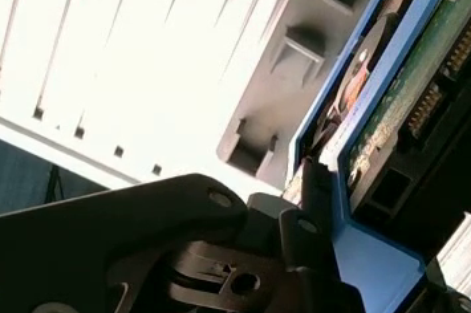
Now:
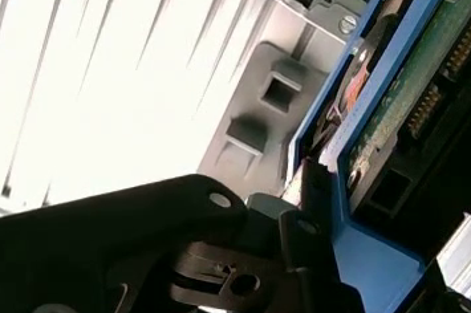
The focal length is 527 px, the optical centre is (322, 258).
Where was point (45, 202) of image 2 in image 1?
[79, 129]
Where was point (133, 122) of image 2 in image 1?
[179, 32]
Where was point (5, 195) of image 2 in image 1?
[38, 117]
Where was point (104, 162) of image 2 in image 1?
[145, 79]
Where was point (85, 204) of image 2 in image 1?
on the gripper
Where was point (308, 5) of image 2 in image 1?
out of view
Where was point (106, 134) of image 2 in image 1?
[150, 46]
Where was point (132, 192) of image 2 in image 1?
on the gripper
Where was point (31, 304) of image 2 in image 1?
on the gripper
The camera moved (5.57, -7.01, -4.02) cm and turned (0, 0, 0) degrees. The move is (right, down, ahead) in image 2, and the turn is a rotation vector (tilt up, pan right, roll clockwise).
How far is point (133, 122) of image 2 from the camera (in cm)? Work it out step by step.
Same point in image 1: (179, 32)
Lens distortion: small
Without the rotation = (179, 32) rotated by (0, 0, 0) degrees = (179, 32)
Parallax in y = 32 - 122 = -90 px
Pixels from centre = 32 - 258 = -226 px
Depth = (focal length × move down - pixels from centre × move ahead) / parallax = (527 × (-7.01) - (-226) × (-4.02)) / (-90) = (-3694.27 - 908.52) / (-90) = -4602.79 / (-90) = 51.1 cm
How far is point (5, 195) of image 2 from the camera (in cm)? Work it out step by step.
Same point in image 1: (38, 117)
Lens distortion: small
Without the rotation = (38, 117) rotated by (0, 0, 0) degrees = (38, 117)
Parallax in y = 117 - 195 = -78 px
Pixels from centre = 117 - 258 = -141 px
Depth = (focal length × move down - pixels from centre × move ahead) / parallax = (527 × (-7.01) - (-141) × (-4.02)) / (-78) = (-3694.27 - 566.82) / (-78) = -4261.09 / (-78) = 54.6 cm
